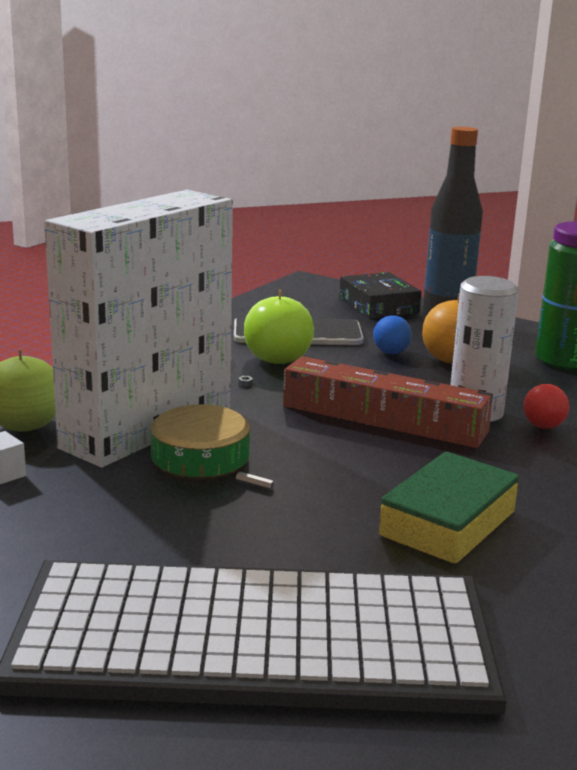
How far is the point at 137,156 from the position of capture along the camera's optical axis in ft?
15.029

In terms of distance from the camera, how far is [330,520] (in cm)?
81.5

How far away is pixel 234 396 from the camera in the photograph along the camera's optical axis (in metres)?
1.035

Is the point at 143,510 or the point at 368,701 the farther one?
the point at 143,510

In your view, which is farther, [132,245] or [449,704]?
[132,245]

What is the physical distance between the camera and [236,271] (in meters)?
3.881

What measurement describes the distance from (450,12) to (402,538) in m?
4.565

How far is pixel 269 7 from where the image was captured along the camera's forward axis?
4.558m

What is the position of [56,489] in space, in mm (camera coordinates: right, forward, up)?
(-189, 848, -85)

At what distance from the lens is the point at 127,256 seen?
0.843 metres

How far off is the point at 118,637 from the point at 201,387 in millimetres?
358

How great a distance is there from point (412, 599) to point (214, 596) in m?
0.132

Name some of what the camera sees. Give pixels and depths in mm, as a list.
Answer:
- bottle (454, 224): 1196 mm
- box (137, 317): 871 mm

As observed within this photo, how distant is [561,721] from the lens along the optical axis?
0.609m

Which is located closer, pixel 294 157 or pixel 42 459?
pixel 42 459

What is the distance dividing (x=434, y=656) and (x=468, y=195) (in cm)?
68.6

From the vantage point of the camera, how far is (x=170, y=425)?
0.886m

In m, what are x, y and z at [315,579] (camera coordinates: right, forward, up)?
(0.019, 0.708, -0.132)
